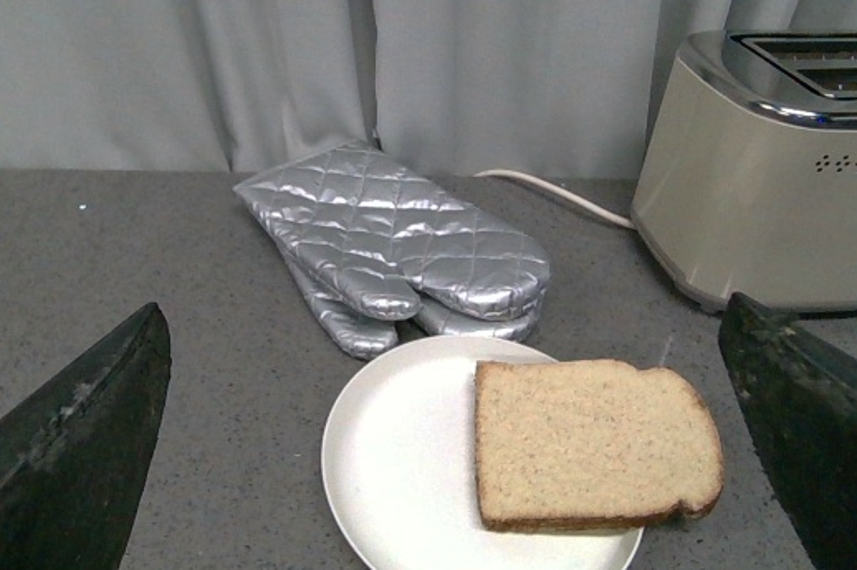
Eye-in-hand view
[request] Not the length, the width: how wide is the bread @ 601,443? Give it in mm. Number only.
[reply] 142
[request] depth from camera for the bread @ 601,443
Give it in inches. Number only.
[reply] 15
